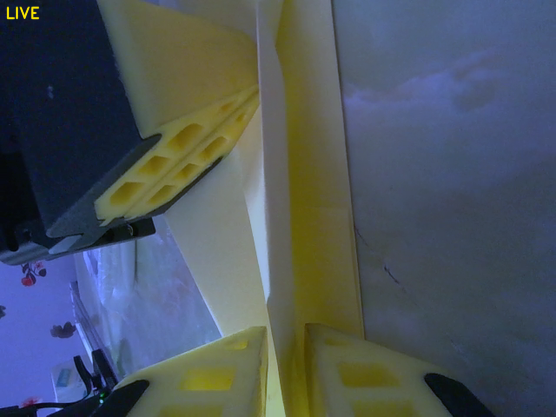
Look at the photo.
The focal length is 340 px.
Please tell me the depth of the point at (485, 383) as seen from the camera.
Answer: About 64 millimetres.
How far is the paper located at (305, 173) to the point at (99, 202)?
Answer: Roughly 54 millimetres.
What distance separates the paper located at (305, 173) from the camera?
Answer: The paper located at (305, 173) sits about 93 millimetres away.
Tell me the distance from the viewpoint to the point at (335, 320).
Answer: About 91 millimetres.
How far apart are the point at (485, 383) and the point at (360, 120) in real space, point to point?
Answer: Straight line: 59 millimetres.
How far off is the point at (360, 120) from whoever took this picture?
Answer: Roughly 78 millimetres.
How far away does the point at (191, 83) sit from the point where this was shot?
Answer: 81 millimetres or so.
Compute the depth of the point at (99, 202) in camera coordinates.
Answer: It's 86 millimetres away.
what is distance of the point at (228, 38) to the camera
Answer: I'd estimate 89 millimetres.
